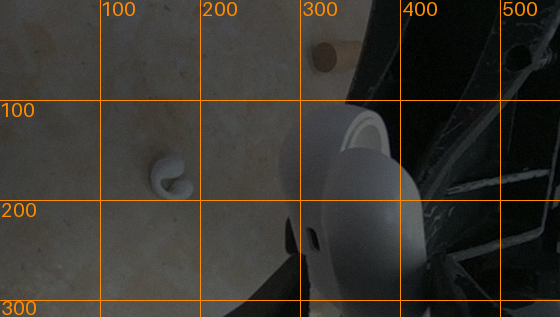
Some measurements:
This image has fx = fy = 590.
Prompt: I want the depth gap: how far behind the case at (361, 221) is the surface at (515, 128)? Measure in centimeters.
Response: The surface at (515, 128) is farther by 7.0 centimetres.

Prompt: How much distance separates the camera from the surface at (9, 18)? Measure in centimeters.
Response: 31.6 centimetres, roughly.

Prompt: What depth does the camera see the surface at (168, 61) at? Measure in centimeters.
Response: It's about 38.2 centimetres away.

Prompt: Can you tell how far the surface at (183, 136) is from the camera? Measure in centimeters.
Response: About 38.2 centimetres from the camera.

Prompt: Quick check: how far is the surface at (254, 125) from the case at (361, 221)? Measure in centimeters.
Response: About 30.7 centimetres.

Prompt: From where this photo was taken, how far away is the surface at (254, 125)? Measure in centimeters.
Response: Its depth is about 42.7 centimetres.

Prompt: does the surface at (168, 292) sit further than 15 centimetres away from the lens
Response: yes

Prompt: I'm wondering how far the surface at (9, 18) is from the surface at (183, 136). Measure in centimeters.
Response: That's roughly 11.4 centimetres.

